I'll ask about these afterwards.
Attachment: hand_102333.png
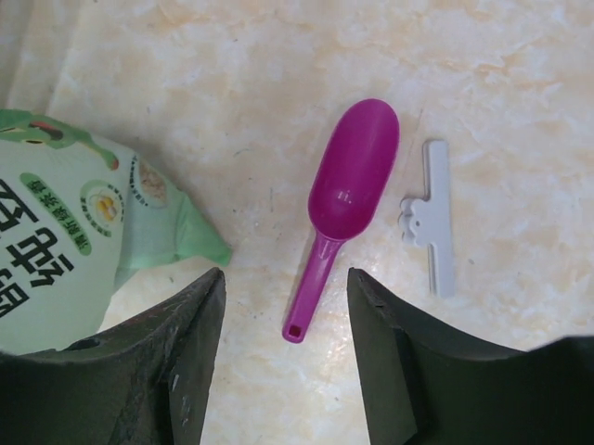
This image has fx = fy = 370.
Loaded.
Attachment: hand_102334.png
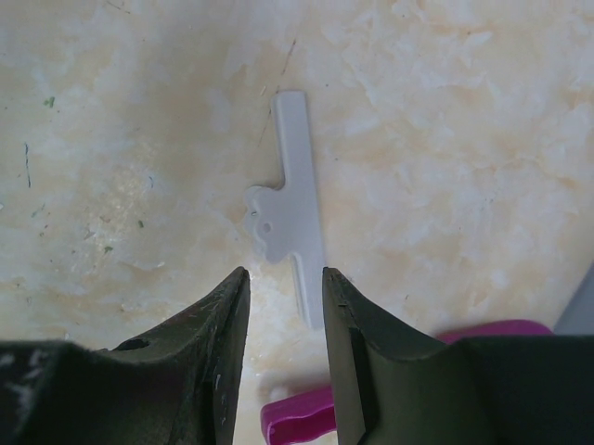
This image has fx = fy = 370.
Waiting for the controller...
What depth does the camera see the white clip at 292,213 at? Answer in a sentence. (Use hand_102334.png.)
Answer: It's 222 millimeters away.
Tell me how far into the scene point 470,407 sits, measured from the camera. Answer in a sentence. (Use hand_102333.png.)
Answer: The depth is 56 millimeters.
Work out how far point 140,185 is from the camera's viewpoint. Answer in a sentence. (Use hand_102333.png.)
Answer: It's about 284 millimeters away.
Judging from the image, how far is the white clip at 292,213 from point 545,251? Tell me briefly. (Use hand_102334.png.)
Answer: Close to 196 millimeters.
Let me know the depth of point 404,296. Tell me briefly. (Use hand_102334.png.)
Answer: Approximately 255 millimeters.
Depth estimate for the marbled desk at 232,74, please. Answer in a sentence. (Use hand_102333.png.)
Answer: The marbled desk at 232,74 sits about 354 millimeters away.
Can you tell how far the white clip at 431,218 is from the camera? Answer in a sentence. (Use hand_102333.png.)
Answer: I'd say 338 millimeters.
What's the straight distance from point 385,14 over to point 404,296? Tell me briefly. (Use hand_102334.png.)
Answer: Around 183 millimeters.
